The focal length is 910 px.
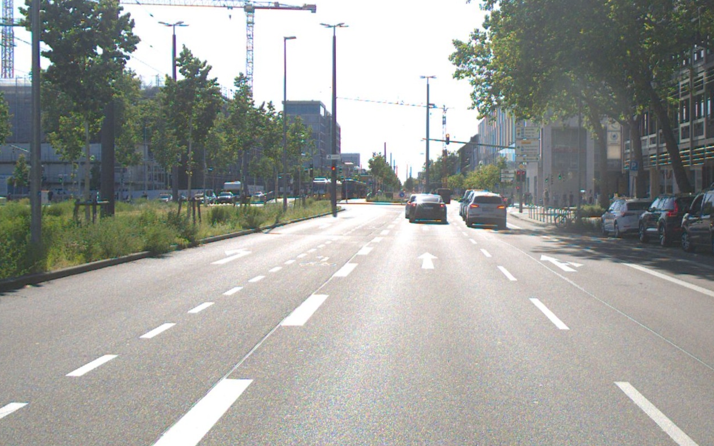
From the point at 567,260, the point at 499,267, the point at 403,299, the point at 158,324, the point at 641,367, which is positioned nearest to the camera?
the point at 641,367

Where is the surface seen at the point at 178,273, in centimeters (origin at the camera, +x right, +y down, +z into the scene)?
(-303, 83, 1598)

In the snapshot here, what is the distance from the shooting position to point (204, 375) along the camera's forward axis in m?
7.56

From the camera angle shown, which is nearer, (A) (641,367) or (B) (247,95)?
(A) (641,367)

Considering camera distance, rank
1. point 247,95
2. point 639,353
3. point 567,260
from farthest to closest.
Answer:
1. point 247,95
2. point 567,260
3. point 639,353

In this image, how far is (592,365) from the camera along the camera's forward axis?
790 cm

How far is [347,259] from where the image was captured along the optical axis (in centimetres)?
1958

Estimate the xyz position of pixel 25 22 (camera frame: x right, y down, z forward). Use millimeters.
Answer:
(-6984, -4045, 19827)

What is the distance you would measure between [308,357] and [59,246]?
10.2 metres

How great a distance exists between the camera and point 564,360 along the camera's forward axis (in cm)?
820

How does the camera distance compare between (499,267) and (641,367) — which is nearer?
(641,367)

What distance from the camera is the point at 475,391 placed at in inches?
274

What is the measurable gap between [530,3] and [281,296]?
97.7ft

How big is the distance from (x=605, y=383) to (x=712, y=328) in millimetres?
3688

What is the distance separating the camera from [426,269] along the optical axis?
17458mm

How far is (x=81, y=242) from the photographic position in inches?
700

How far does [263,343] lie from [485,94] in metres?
44.0

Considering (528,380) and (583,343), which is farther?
(583,343)

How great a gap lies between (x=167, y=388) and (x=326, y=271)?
9.81 metres

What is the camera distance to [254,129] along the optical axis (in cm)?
3980

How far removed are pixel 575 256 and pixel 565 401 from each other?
599 inches

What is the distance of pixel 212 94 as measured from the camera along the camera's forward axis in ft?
98.9

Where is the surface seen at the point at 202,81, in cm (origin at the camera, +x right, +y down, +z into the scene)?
(-490, -433, 2957)
